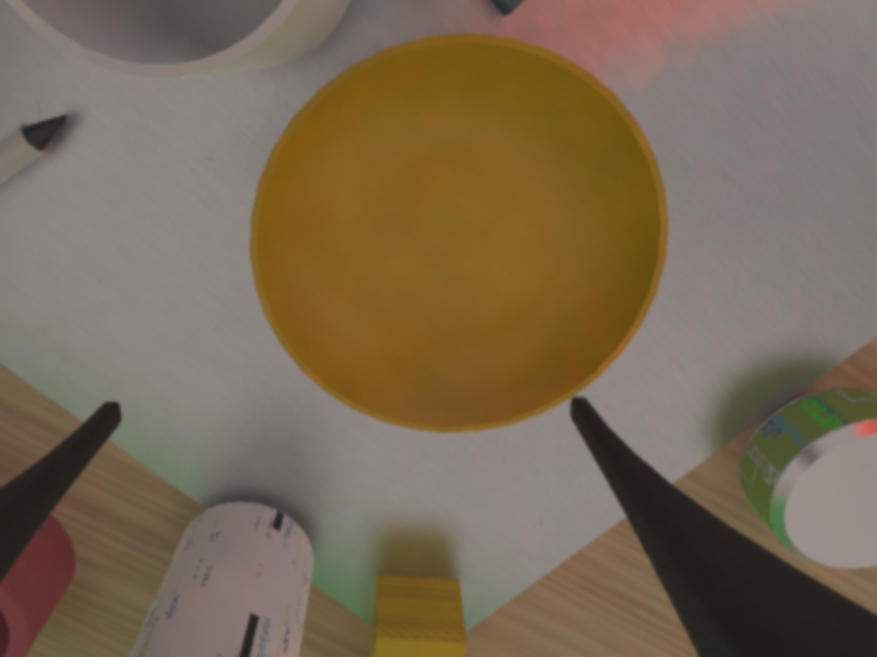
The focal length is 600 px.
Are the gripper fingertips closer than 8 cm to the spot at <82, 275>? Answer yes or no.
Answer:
No.
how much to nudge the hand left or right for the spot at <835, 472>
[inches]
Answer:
8.3 right
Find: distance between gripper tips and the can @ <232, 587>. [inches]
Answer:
7.0
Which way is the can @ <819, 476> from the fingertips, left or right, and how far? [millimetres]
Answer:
205 right
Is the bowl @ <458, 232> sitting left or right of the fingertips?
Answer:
right
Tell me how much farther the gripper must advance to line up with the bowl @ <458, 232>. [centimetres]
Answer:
13.5
